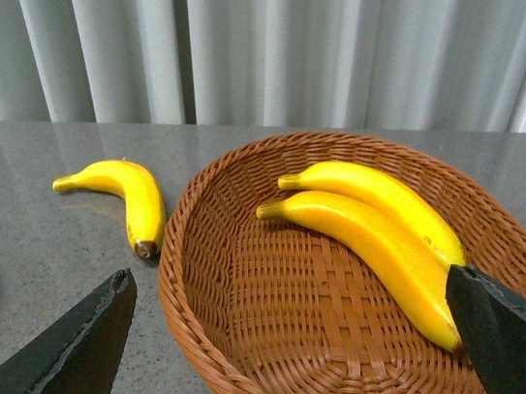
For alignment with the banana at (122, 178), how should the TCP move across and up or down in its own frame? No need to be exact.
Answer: Left: 14 centimeters, down: 12 centimeters
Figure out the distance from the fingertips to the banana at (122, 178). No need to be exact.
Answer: Roughly 34 centimeters
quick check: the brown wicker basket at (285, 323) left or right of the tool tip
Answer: Right
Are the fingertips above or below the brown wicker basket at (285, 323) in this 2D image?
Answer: Above
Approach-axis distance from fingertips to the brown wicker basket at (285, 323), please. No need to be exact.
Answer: Roughly 11 centimeters
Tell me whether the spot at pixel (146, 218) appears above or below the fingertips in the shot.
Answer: Above
